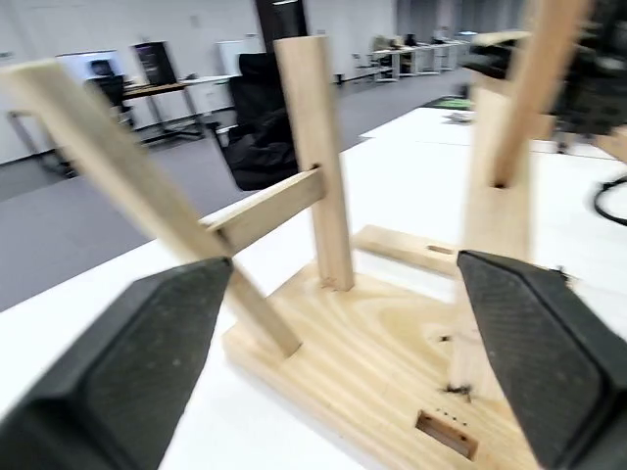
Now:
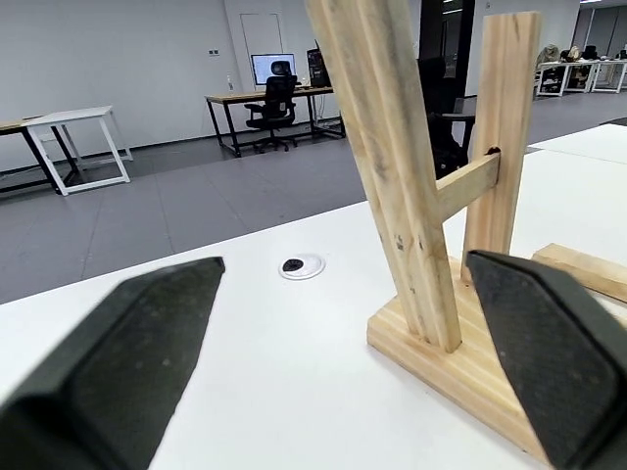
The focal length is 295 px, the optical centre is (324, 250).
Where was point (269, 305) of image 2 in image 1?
hidden
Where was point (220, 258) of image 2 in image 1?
on the gripper
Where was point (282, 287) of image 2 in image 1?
hidden
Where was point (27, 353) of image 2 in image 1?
out of view
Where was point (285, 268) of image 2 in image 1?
hidden
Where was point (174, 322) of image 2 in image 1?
on the gripper
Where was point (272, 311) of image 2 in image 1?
hidden
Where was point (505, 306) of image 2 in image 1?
on the gripper
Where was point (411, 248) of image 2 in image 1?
hidden
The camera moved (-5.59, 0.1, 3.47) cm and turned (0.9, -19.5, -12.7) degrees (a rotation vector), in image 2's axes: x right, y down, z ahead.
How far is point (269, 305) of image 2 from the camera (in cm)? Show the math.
Same point in image 1: hidden, so can't triangulate
Estimated depth ≈ 33.5 cm
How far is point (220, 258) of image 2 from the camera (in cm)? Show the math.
Same point in image 1: it moves with the camera, so can't triangulate
Estimated depth ≈ 9.4 cm
